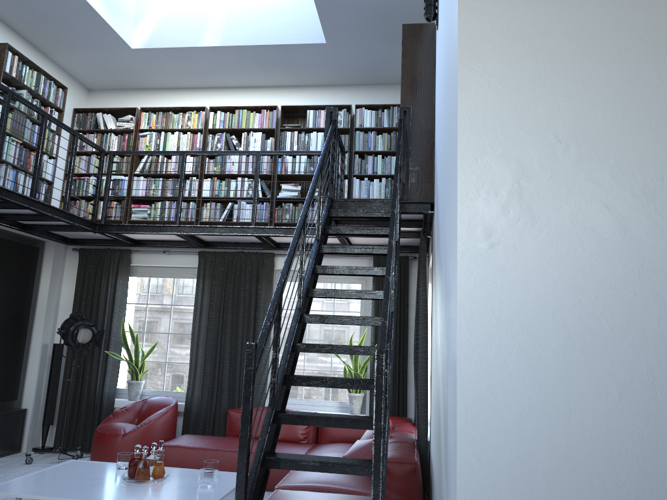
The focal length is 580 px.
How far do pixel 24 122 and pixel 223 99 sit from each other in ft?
7.69

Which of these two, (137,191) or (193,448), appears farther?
(137,191)

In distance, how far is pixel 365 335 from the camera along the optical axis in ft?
20.4

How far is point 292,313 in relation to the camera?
6.86 m

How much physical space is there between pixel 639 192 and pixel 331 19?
4369 mm

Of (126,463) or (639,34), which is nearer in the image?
(639,34)

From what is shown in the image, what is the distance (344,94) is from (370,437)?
4.10 m

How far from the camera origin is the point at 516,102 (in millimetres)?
2101

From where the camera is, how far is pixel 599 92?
2.07 m

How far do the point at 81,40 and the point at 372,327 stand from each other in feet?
14.9

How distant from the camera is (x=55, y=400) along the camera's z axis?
6713 millimetres

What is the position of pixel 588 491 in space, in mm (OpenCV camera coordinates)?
(802, 832, 1815)

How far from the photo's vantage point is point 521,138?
207 centimetres

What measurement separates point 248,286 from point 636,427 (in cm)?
530

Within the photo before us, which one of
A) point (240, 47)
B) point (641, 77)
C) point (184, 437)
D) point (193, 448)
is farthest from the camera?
point (240, 47)

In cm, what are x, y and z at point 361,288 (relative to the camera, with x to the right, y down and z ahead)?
(33, 73, 679)

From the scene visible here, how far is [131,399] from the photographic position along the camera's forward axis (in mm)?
6713

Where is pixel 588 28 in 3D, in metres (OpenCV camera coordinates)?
(0.94, -0.73, 2.12)

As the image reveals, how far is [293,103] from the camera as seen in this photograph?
7.25 metres

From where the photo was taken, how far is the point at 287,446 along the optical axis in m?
5.58

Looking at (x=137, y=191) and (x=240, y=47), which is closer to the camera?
(x=240, y=47)

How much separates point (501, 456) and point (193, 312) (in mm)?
5640

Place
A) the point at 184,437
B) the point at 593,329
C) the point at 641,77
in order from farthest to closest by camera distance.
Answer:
the point at 184,437, the point at 641,77, the point at 593,329
